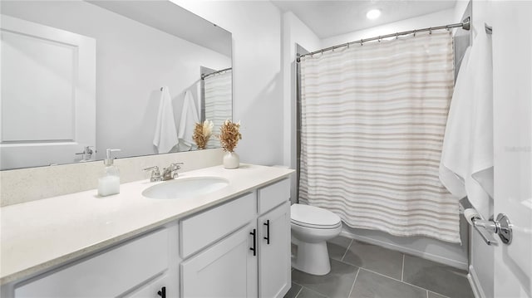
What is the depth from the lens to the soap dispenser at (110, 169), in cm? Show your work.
Opposite edges: (111, 148), (108, 196)
True size parallel to the image plane ~ 20.6 cm
Size in pixels = sqrt((111 - 108)**2 + (196 - 148)**2) = 48 px
Focal length ~ 220 px
Distance from the camera = focal length * true size / size in pixels = 220 * 20.6 / 48 = 94.4 cm
